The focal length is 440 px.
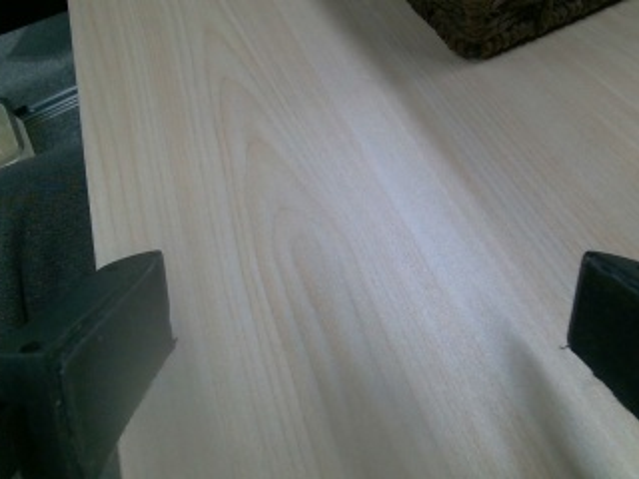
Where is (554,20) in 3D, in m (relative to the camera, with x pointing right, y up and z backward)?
(0.094, 0.087, -0.170)

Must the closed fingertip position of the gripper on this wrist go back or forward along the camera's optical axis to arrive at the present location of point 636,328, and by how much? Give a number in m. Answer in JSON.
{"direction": "back", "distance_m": 0.039}

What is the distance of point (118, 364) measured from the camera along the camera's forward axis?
6.9 cm

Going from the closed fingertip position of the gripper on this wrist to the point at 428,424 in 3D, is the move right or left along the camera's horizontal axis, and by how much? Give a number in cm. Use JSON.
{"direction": "right", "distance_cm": 1.8}

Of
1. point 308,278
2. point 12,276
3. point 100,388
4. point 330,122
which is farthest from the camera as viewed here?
point 12,276

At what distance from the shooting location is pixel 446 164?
0.153 m

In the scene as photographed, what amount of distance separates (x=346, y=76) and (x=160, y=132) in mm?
83

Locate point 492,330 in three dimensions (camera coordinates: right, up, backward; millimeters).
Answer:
(49, -26, -123)

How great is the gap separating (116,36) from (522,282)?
0.231 meters

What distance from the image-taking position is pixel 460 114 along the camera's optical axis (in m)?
0.162

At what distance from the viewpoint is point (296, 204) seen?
0.515 ft

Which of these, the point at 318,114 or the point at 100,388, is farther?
the point at 318,114

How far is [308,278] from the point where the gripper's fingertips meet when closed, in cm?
3.4

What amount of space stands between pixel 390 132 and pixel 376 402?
9.7 centimetres

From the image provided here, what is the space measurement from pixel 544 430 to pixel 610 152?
94mm

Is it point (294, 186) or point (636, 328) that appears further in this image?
point (294, 186)

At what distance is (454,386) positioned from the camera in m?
0.118

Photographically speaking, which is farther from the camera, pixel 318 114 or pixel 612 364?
pixel 318 114

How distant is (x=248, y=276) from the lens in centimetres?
14.7

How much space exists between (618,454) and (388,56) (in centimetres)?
16.0

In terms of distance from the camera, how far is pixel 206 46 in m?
0.213

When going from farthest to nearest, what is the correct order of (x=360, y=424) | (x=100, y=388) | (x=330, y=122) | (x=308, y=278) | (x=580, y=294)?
(x=330, y=122) > (x=308, y=278) > (x=360, y=424) > (x=580, y=294) > (x=100, y=388)

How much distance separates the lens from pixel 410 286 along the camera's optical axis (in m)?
0.134

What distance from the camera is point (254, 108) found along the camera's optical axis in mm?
185

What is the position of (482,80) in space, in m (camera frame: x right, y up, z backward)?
(0.064, 0.062, -0.168)

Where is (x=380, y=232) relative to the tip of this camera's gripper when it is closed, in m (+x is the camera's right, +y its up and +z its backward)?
(0.009, 0.009, -0.033)

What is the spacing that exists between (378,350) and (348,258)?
32 millimetres
